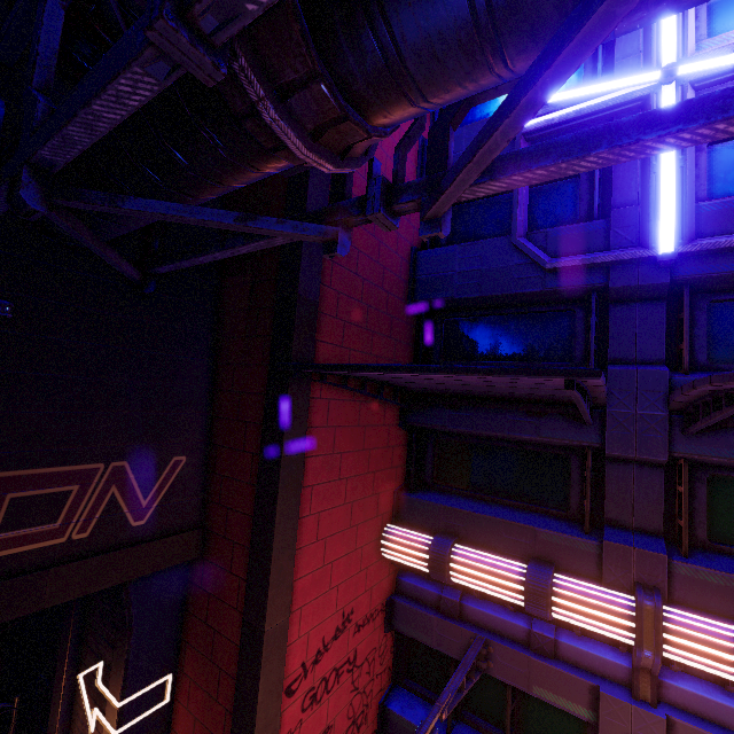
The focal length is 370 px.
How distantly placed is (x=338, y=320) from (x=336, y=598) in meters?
5.25

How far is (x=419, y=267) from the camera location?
362 inches

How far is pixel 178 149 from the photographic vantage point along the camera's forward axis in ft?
9.97

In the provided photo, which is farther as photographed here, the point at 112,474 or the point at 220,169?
the point at 112,474

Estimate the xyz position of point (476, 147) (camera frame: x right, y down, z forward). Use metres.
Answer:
(0.67, -1.34, 2.23)

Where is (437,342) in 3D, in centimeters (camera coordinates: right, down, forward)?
(178, -62, 926)

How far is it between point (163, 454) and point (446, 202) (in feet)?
19.3

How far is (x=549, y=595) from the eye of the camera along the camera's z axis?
630 centimetres

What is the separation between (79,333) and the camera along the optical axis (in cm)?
528

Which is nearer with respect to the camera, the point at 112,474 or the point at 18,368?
the point at 18,368

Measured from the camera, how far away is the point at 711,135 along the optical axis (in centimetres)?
221

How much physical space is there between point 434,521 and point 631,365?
200 inches

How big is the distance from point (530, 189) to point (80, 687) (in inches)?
549

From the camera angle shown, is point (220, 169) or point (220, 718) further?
point (220, 718)

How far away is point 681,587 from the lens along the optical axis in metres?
5.86

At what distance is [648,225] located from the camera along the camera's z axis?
6.27 metres

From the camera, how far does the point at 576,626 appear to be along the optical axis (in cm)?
634

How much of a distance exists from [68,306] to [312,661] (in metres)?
6.94

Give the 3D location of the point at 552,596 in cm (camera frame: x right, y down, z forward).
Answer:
(320, 397, 634)

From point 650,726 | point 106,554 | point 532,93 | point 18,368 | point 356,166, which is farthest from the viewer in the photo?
point 650,726

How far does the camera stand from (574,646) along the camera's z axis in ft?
22.3

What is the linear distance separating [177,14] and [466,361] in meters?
8.10

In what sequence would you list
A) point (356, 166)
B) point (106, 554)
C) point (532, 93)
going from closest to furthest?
point (532, 93) < point (356, 166) < point (106, 554)
